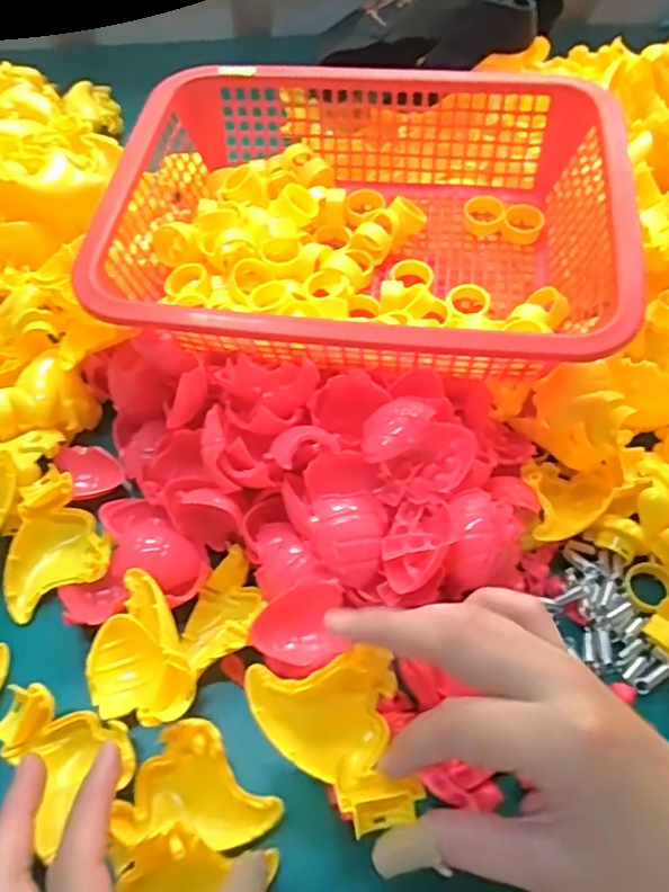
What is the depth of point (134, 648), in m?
0.293
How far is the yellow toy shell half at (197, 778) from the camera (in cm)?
27.9
